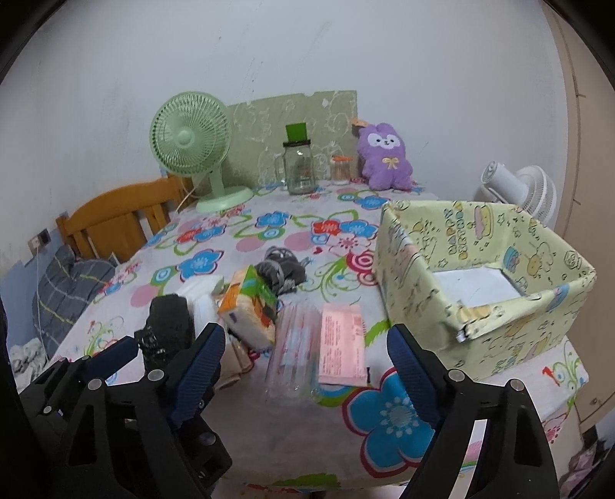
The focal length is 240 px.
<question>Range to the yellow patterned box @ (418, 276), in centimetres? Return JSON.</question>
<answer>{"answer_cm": 13}</answer>
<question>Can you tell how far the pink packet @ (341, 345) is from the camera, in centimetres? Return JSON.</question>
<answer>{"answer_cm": 19}</answer>
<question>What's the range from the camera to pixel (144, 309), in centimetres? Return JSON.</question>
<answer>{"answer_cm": 28}</answer>
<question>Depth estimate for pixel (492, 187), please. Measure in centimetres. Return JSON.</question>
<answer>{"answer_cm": 53}</answer>
